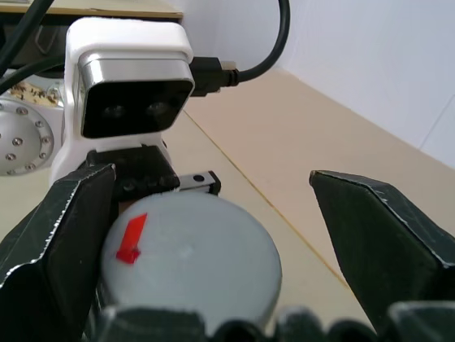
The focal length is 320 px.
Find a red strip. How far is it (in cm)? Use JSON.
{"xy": [128, 252], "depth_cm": 8.5}
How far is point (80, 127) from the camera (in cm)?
13.1
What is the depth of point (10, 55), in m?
0.133
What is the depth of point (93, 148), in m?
0.149
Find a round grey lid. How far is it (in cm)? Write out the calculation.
Pixel: (208, 260)
Endpoints: (110, 231), (280, 287)
Size in the image = √((280 − 110)² + (287 − 231)²) = 179 px
Actual size ≈ 4.9 cm
Distance = focal length × actual size ÷ size in the image = 320 × 4.9 ÷ 179 = 8.8 cm
